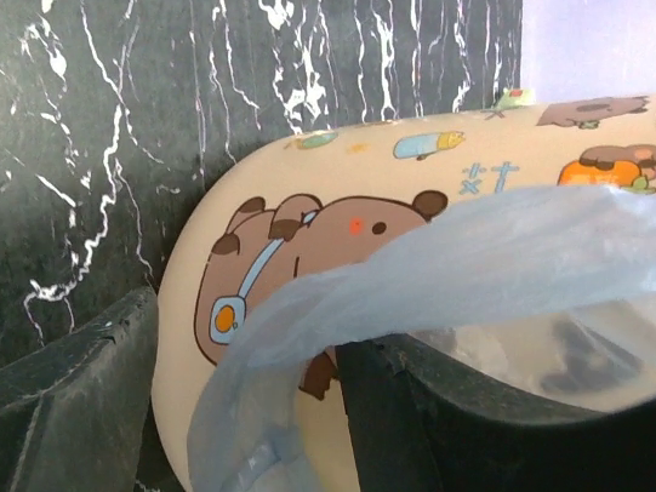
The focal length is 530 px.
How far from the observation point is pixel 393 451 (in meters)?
0.091

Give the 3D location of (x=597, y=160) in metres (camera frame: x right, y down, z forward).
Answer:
(0.067, -0.022, 0.143)

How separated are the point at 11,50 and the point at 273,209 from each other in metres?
0.103

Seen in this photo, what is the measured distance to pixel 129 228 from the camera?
7.98 inches

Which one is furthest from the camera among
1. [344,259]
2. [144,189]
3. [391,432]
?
[144,189]

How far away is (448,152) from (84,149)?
0.127 meters

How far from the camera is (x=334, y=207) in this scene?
0.176 metres

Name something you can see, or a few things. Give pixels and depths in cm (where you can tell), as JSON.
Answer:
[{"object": "bear-printed bin wall", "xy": [269, 235], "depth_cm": 18.6}, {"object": "hanging bag hem", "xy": [500, 247]}]

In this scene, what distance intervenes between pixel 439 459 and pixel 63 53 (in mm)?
175

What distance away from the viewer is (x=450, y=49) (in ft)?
1.618

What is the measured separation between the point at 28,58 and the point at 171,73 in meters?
0.064

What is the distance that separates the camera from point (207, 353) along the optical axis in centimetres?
18.3

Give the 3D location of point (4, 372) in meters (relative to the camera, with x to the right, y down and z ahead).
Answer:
(-0.054, 0.021, 0.081)

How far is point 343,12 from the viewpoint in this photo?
1.083ft

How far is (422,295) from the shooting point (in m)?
0.125

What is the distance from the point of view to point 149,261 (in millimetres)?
213

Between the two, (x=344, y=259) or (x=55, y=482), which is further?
(x=344, y=259)

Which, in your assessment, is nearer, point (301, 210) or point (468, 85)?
point (301, 210)
